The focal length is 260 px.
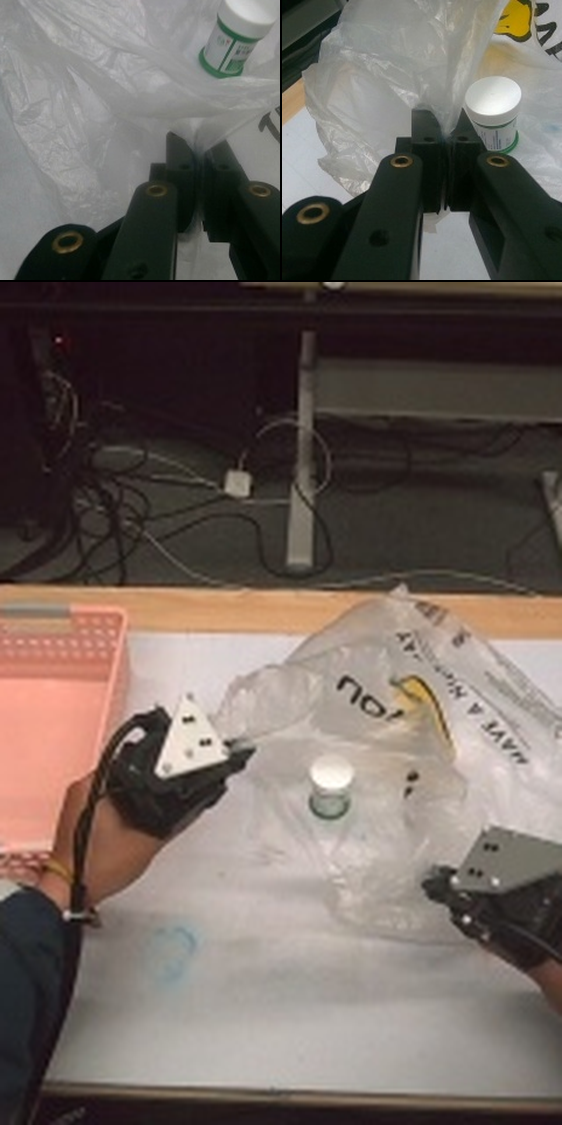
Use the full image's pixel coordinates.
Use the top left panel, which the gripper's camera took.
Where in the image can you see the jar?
[234,38]

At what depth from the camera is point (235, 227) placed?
0.227 feet

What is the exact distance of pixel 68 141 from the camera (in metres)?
0.15

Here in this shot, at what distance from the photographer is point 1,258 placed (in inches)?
5.03

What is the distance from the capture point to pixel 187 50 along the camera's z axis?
0.22 metres

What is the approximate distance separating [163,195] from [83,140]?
9.3cm

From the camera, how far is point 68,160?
14.5 centimetres

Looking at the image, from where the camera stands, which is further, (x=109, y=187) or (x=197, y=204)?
(x=109, y=187)

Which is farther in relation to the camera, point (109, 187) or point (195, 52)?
point (195, 52)

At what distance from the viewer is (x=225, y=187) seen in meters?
0.07

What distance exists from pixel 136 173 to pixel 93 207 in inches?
1.08

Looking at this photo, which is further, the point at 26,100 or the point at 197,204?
the point at 26,100

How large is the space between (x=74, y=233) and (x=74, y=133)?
99 millimetres

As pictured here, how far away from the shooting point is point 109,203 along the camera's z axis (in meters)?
0.13

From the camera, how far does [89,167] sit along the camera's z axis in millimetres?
145

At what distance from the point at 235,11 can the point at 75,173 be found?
140mm

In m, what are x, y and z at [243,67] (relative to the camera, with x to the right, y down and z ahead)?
(0.084, -0.059, 0.206)

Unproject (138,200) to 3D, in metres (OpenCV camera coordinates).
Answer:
(0.000, 0.016, 0.068)
